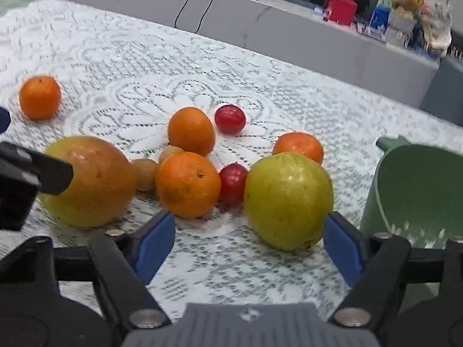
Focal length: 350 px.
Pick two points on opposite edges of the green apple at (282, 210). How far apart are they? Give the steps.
Actual span ≈ 6.9 cm
Endpoints: (268, 245), (305, 154)
Span in the image = √((305 - 268)² + (245 - 154)²) = 98 px
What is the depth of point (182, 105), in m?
0.384
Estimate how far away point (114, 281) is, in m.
0.068
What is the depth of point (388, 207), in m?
0.271
